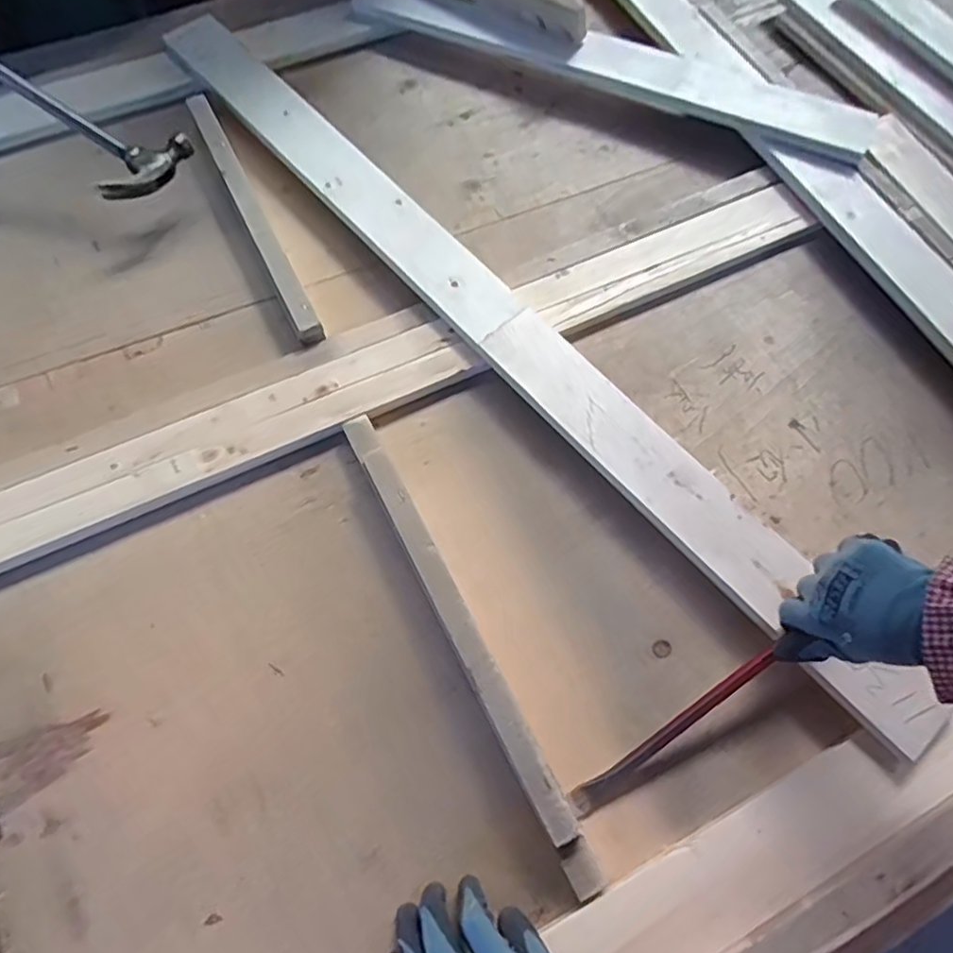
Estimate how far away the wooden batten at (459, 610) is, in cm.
54.6
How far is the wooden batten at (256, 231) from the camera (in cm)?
70.4
